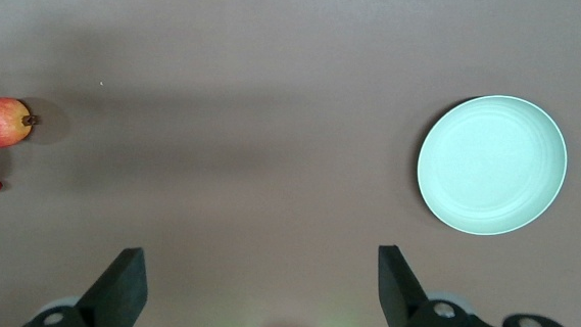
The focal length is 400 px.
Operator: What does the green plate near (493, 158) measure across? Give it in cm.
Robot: Roughly 22.6 cm.
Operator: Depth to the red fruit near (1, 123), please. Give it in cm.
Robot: Roughly 58.9 cm.
